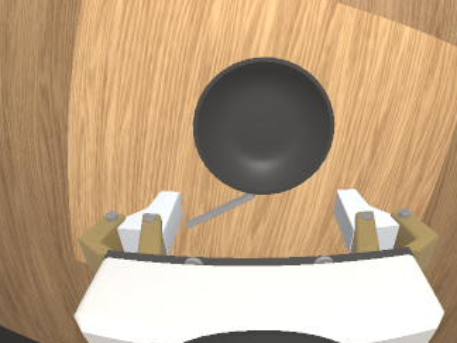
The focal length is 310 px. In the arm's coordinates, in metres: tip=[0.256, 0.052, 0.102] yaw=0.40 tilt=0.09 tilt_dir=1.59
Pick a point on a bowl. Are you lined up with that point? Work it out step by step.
Bowl: pixel (263, 126)
Spot straight below the gripper: (252, 133)
Error right in the picture ≈ 0.009 m
Error up in the picture ≈ 0.005 m
Picture right, in the arm's axes = (cos(yaw), sin(yaw)) = (cos(0.40), sin(0.40)) = (0.921, 0.389)
Picture up, in the arm's axes = (-sin(yaw), cos(yaw)) = (-0.389, 0.921)
Move = error right * picture right + error up * picture up = 0.009 * (0.921, 0.389) + 0.005 * (-0.389, 0.921) = (0.006, 0.008) m
Goal = tip + move = (0.256, 0.052) + (0.006, 0.008) = (0.262, 0.060) m
Length of the move = sqrt(0.006^2 + 0.008^2) = 0.010 m
Lined up (within 0.02 m)? 0.010 < 0.02, so yes
